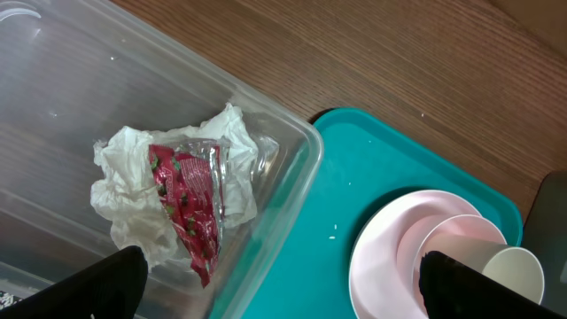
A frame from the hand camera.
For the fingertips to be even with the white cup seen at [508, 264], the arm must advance 11.9 cm.
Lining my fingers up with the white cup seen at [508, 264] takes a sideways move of 20.3 cm right.
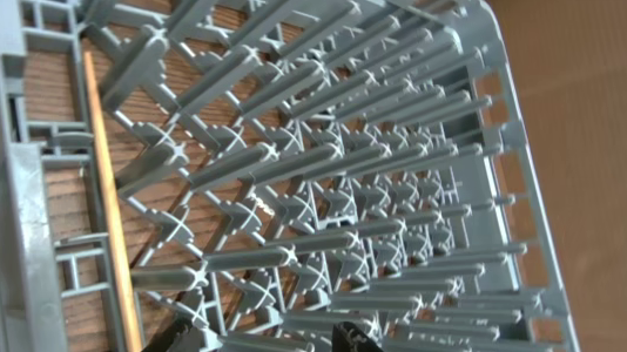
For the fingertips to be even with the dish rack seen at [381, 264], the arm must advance 22.9 cm.
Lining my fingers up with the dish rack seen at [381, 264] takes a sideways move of 10.9 cm right.
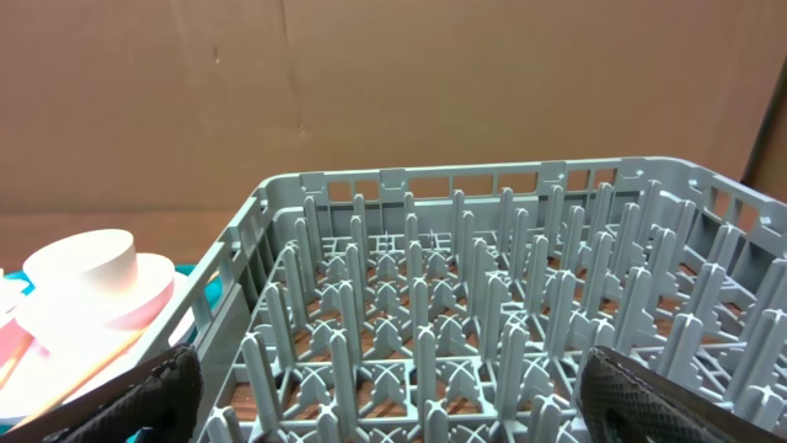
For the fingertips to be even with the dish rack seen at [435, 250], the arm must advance 33.9 cm.
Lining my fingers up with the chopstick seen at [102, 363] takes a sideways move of 22.4 cm left.
